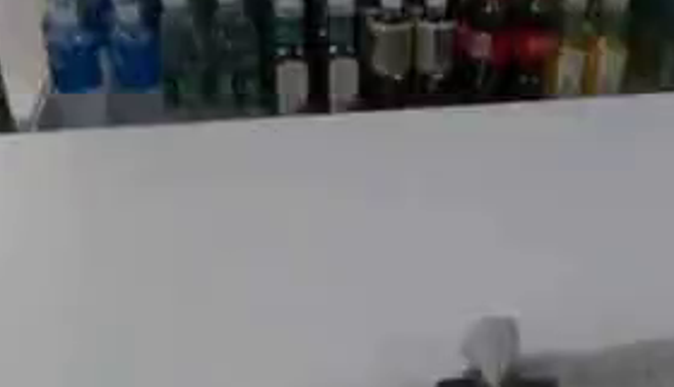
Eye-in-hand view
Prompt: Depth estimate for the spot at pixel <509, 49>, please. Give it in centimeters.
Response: 119.7

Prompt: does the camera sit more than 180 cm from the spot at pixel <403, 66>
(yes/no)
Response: no

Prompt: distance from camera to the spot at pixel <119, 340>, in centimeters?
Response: 25.2

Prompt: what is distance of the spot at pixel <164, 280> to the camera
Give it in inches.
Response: 10.9

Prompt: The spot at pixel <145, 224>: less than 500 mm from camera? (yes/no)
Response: yes

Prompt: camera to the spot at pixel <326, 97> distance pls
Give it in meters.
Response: 1.205

